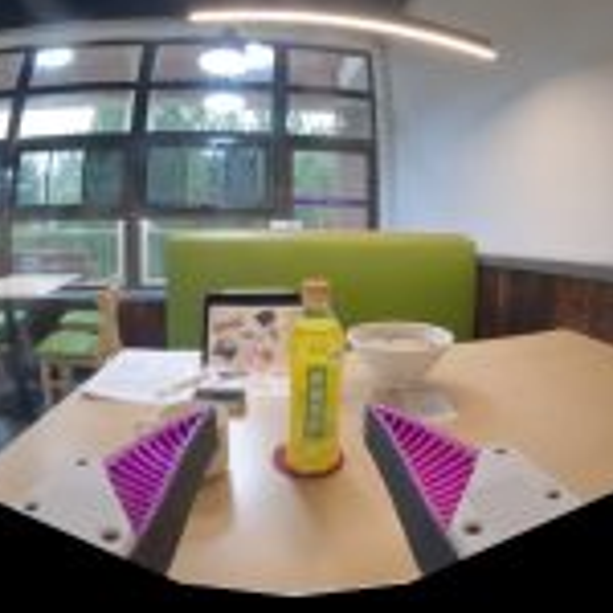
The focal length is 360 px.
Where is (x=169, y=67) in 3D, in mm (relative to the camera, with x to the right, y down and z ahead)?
(-1326, -2282, 2690)

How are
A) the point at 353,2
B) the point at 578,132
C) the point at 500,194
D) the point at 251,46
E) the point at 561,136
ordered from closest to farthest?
1. the point at 578,132
2. the point at 561,136
3. the point at 500,194
4. the point at 353,2
5. the point at 251,46

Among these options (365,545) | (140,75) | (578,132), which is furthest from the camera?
(140,75)

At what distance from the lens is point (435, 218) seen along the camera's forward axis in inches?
96.13

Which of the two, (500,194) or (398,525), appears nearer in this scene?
(398,525)

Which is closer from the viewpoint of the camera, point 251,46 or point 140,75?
point 140,75

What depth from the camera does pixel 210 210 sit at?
3.096 meters

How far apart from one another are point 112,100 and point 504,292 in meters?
3.489

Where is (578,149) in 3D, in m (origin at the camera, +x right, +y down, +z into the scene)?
(1.150, -0.614, 1.039)

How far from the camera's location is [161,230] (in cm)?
304.7

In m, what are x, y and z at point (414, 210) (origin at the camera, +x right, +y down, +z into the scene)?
(0.902, -0.779, 2.785)

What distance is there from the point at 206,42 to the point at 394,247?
2.976 m

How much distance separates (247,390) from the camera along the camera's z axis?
0.640 meters

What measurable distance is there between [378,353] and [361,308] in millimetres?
861

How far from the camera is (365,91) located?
10.570 ft

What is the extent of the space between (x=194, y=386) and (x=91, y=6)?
3569mm

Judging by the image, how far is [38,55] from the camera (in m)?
2.060

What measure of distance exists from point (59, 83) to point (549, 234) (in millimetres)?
4076

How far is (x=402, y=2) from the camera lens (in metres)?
2.159

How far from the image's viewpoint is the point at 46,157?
2458 mm

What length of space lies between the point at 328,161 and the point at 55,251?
281.3cm

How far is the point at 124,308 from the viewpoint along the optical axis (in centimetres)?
281.6

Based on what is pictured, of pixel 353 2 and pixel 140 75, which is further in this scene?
pixel 140 75
